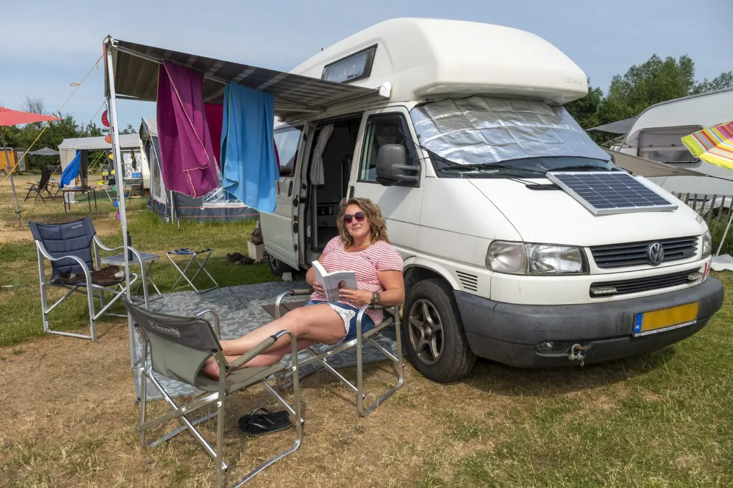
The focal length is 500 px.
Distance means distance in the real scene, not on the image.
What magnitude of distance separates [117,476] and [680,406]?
3.47 metres

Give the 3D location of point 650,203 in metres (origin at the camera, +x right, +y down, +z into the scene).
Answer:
(1.98, -0.28, 3.50)

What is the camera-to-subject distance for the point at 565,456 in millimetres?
2814

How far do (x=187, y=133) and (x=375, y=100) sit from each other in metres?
1.64

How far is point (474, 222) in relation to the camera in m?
3.26

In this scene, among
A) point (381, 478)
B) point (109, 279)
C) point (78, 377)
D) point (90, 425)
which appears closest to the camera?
point (381, 478)

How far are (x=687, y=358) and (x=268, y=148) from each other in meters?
3.93

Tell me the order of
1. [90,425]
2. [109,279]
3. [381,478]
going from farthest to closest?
[109,279] > [90,425] > [381,478]

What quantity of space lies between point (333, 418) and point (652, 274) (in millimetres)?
2268

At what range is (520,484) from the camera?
8.52 feet

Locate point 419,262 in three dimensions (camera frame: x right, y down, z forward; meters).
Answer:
(0.40, 0.14, 3.78)

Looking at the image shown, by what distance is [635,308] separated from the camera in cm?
310

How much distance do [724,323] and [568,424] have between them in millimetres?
2769

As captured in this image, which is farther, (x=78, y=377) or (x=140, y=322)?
(x=78, y=377)

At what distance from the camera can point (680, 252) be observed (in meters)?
3.40

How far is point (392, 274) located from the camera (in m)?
3.54

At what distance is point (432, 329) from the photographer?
12.1 feet

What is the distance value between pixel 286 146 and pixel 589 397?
469 cm

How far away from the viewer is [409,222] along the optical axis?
394 centimetres

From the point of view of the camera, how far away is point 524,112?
169 inches

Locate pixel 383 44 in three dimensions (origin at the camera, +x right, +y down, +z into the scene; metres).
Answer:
(0.16, -1.81, 4.58)

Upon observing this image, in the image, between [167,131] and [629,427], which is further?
[167,131]

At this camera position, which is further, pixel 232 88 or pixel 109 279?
pixel 109 279
